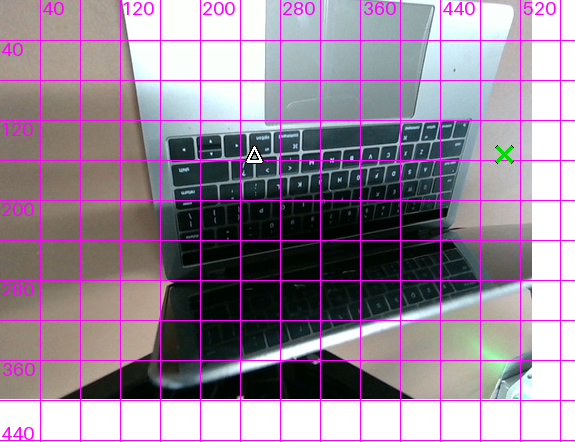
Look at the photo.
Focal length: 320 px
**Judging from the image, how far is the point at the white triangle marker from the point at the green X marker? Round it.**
0.28 m

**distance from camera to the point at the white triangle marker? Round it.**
0.24 m

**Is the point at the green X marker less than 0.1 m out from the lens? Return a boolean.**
False

